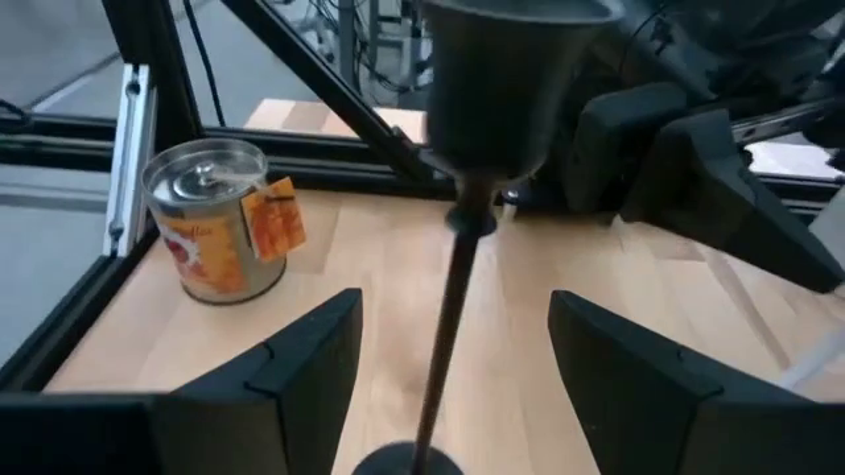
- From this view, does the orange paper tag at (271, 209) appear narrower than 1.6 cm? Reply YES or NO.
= NO
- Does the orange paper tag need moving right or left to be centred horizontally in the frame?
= right
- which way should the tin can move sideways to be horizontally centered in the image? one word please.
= right
